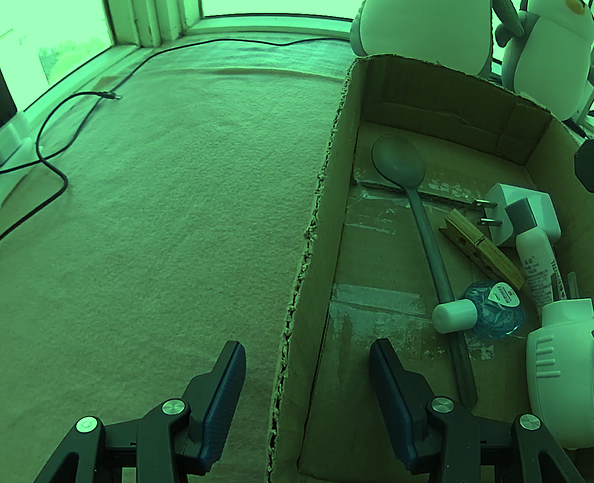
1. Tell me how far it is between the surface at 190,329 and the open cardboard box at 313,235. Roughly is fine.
86 mm.
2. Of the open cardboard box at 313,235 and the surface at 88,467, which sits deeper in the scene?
The open cardboard box at 313,235.
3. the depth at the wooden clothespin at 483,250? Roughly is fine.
145 mm.
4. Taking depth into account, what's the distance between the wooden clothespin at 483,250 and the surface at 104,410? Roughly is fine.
211 mm.
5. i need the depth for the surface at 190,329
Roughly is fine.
136 mm.
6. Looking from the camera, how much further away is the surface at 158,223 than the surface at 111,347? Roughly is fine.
46 mm.
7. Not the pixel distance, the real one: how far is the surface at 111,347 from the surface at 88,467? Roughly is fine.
94 mm.
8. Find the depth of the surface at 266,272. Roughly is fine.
155 mm.
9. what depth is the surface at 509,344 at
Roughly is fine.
123 mm.
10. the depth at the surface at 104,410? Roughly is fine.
109 mm.
